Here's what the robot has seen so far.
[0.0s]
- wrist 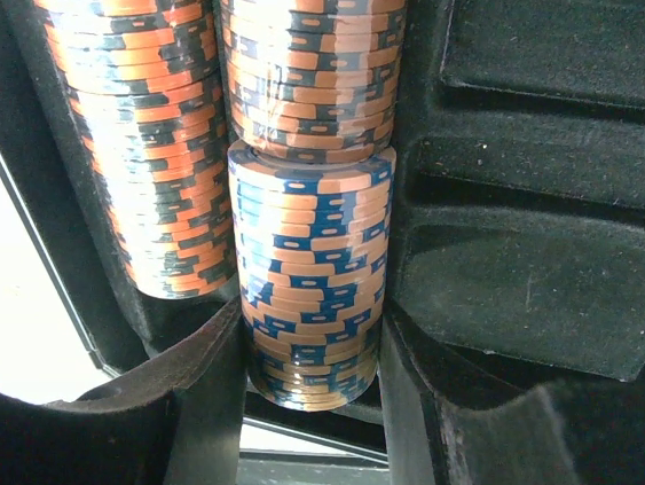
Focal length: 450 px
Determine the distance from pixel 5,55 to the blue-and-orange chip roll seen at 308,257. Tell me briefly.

Close to 8.9 cm.

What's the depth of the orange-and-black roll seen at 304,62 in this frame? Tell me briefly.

Approximately 8.6 cm.

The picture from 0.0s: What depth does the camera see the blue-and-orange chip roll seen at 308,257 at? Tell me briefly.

Maybe 10.2 cm.

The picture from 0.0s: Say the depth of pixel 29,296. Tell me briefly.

The camera is 30.1 cm from pixel 29,296.

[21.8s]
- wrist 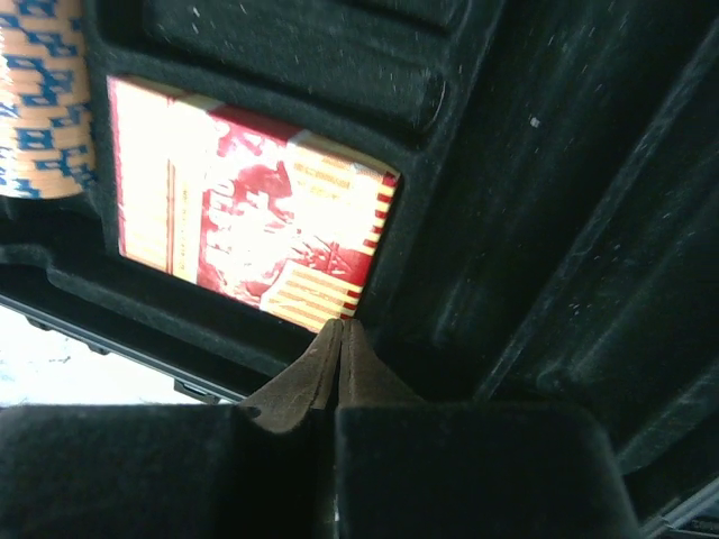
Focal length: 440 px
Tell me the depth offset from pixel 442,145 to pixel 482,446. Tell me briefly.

Depth difference is -8.2 cm.

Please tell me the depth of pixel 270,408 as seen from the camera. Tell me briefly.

Maybe 7.7 cm.

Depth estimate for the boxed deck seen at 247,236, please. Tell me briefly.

I'd say 14.0 cm.

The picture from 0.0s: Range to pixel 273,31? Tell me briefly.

8.4 cm, roughly.

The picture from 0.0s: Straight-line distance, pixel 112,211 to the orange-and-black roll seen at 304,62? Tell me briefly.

About 7.4 cm apart.

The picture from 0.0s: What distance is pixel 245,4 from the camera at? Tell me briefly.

That's 8.4 cm.

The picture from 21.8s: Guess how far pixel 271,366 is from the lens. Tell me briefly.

Its depth is about 15.0 cm.

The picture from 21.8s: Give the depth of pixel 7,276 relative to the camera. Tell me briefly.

Close to 16.0 cm.

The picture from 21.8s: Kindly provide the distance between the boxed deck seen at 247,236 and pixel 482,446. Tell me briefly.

About 12.0 cm apart.

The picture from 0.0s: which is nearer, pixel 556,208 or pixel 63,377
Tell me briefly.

The nearer one is pixel 556,208.

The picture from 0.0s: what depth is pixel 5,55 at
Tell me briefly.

The depth is 11.1 cm.

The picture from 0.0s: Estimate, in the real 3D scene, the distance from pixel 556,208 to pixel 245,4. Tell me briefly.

9.7 cm

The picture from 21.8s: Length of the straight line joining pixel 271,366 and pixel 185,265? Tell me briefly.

4.7 cm or so.

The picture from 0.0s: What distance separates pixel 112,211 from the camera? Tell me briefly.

Roughly 12.8 cm from the viewpoint.

